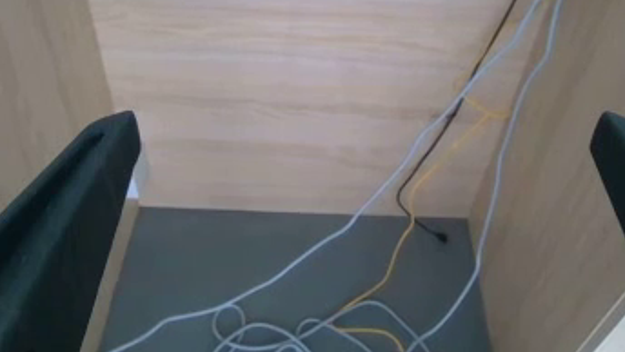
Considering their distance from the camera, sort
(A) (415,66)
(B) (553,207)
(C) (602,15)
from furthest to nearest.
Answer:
(A) (415,66), (B) (553,207), (C) (602,15)

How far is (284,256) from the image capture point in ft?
4.211

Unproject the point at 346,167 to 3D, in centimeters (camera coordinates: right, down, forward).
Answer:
(7.0, -1.6, 125.7)

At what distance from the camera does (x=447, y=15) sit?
0.973 m

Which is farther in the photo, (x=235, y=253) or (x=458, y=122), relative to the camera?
(x=235, y=253)

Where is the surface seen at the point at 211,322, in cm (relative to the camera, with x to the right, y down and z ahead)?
(-19.2, 28.1, 119.3)

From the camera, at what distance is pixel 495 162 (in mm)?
1197

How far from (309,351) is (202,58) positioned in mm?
573

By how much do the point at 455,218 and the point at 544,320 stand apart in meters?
0.427

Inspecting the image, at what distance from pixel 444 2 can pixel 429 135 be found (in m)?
0.294

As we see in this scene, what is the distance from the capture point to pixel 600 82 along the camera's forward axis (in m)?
0.800

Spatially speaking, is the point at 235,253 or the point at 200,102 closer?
the point at 200,102

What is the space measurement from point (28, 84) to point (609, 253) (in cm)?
76.5

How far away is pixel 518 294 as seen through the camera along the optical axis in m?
1.056

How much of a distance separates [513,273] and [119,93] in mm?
780

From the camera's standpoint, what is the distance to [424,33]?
3.291 feet

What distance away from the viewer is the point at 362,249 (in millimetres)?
1295

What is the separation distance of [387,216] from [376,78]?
37.6 cm

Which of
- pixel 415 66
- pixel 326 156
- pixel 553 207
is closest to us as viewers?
pixel 553 207

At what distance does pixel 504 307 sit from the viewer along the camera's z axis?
44.30 inches

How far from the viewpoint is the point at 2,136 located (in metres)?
0.713

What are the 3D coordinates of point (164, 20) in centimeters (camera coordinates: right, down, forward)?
(-24.3, -25.5, 100.5)

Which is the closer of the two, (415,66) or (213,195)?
(415,66)
